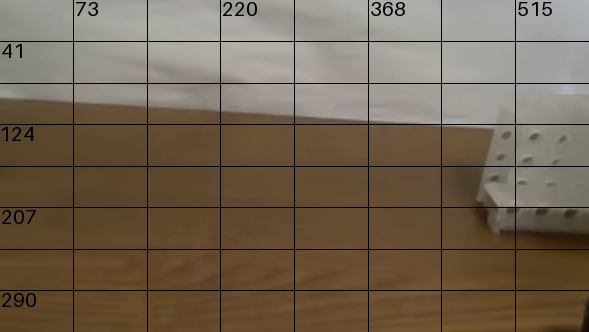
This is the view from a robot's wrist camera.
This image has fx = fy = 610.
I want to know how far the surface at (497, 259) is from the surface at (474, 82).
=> 9.4 in
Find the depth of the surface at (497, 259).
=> 17.3 in
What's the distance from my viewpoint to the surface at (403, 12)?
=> 23.2 in
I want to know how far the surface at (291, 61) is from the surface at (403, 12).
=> 4.5 in
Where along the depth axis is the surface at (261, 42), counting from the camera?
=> 23.8 in
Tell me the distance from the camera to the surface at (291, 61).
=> 24.1 in
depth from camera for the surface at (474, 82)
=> 24.5 in
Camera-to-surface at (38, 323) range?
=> 13.6 in
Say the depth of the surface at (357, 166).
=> 21.5 in
